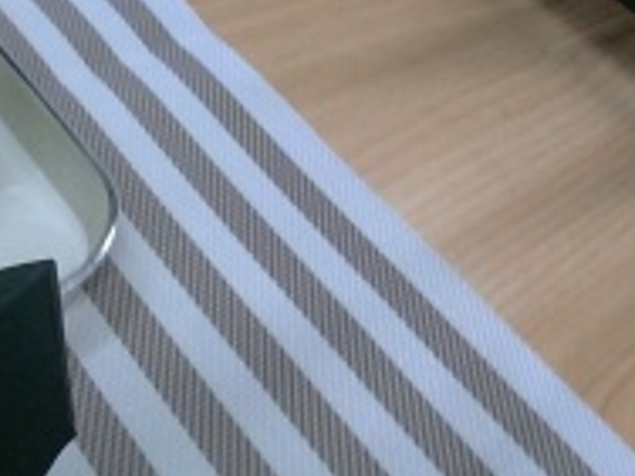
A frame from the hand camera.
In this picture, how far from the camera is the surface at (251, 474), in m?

0.177 m

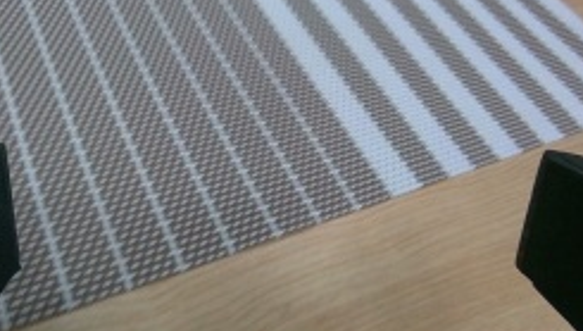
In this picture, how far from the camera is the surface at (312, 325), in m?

0.120 m

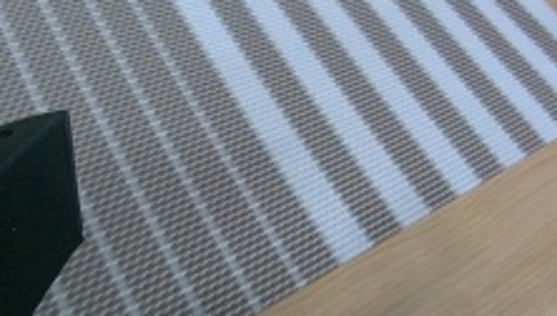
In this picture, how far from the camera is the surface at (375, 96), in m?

0.176 m

